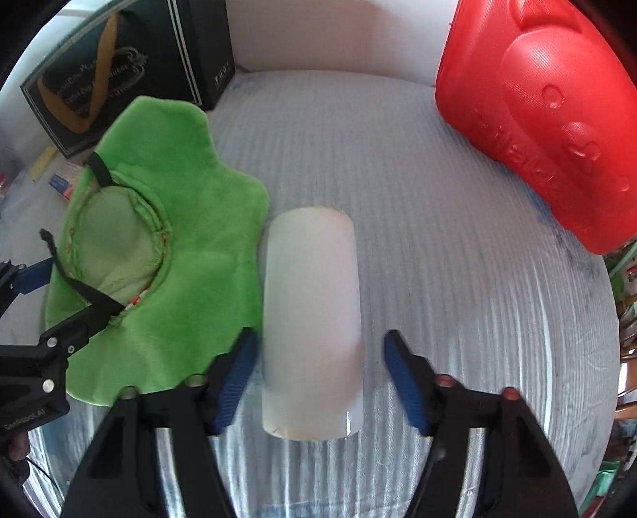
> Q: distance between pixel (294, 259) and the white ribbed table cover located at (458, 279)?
11.5 cm
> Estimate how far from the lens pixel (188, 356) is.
10.8 cm
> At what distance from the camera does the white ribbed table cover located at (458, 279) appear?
14.8 cm
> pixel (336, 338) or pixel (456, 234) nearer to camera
pixel (336, 338)
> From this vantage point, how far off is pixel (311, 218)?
11.1 cm
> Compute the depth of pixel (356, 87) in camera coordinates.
22.8 cm
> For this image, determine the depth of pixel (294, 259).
10.7 cm
